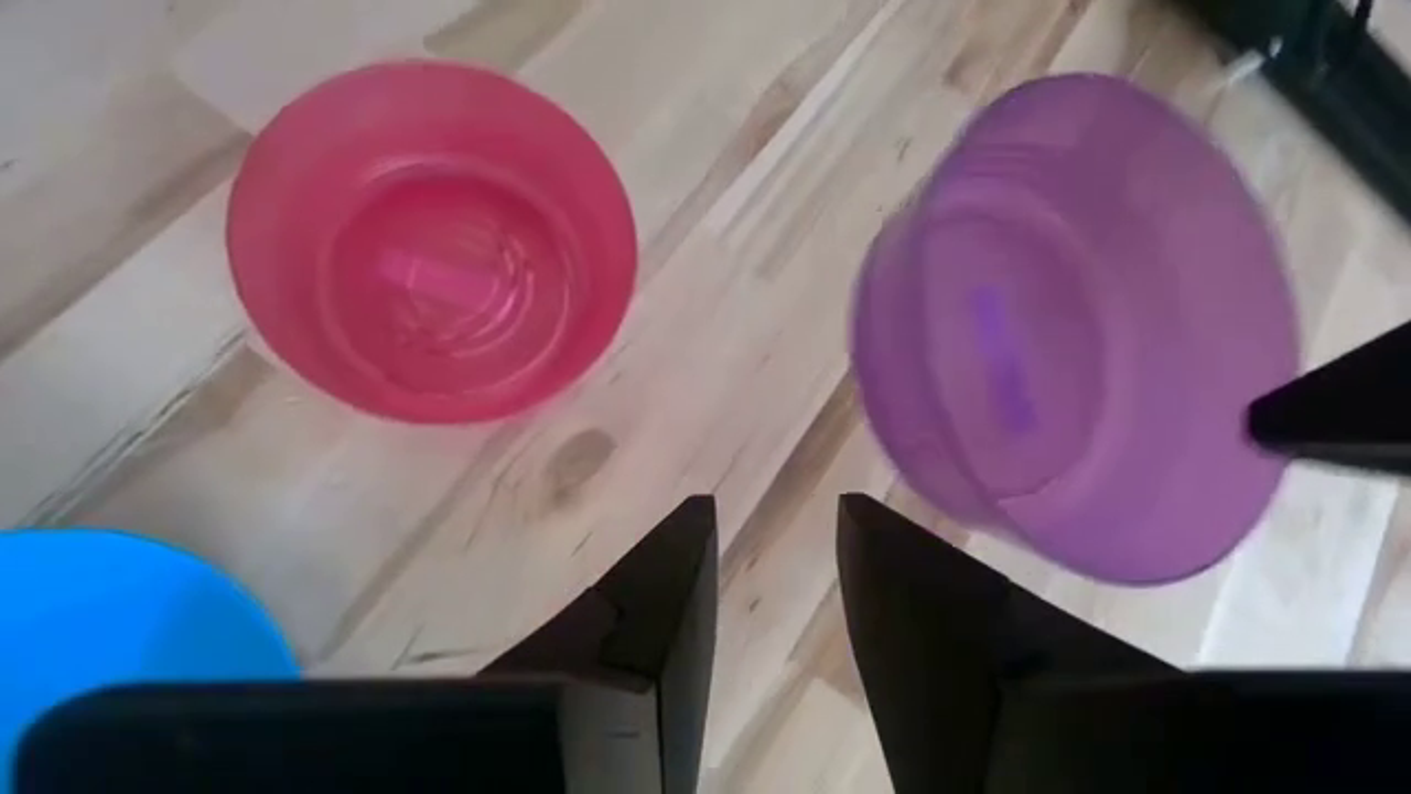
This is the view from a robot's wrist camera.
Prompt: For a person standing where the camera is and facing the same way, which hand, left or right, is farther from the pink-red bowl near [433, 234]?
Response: right

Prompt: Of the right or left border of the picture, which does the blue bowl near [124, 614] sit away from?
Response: right

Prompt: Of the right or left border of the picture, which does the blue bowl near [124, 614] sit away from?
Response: right

